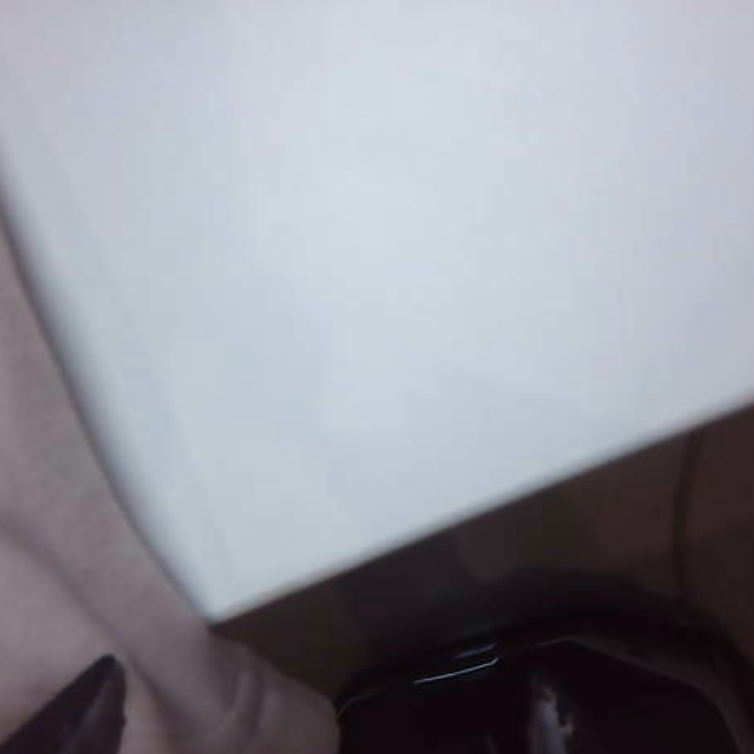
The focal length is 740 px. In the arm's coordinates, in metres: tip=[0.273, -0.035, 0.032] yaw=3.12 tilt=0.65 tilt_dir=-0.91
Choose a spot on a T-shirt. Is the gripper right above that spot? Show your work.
T-shirt: pixel (246, 722)
Going straight down, the gripper lands at: (348, 663)
Error right in the picture ≈ -0.021 m
Error up in the picture ≈ -0.015 m
Picture right, in the arm's axes = (cos(yaw), sin(yaw)) = (cos(3.12), sin(3.12)) = (-1.000, 0.022)
Picture up, in the arm's axes = (-sin(yaw), cos(yaw)) = (-0.022, -1.000)
Move = error right × picture right + error up × picture up = -0.021 × (-1.000, 0.022) + (-0.015) × (-0.022, -1.000) = (0.021, 0.015) m
Goal = tip + move = (0.273, -0.035) + (0.021, 0.015) = (0.294, -0.020) m
Distance to move = √(0.021² + 0.015²) = 0.026 m
Lined up (within 0.02 m)? 0.026 ≥ 0.02, so no
